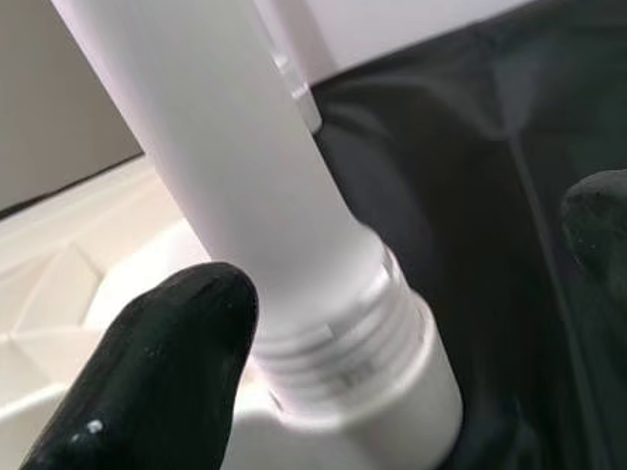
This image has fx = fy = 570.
Query: what depth is the spot at pixel (x=414, y=382) at
A rough figure will do.
Result: ~0.18m
Query: Note to self: check how much farther the spot at pixel (x=436, y=35) is from the camera than the spot at pixel (x=421, y=442). A rough figure will do.
Result: ~0.36m
Query: Camera distance of the spot at pixel (x=171, y=341)? A rough figure will do.
Result: ~0.08m
Query: Is the spot at pixel (x=493, y=35) farther from the camera than the spot at pixel (x=223, y=387), or is it the other way around?
Result: the spot at pixel (x=493, y=35)
Query: Say the depth of the spot at pixel (x=461, y=400). A rough figure will do.
Result: ~0.21m
Query: Distance from the spot at pixel (x=421, y=442) to the spot at pixel (x=223, y=387)? A rough figure will do.
Result: ~0.12m
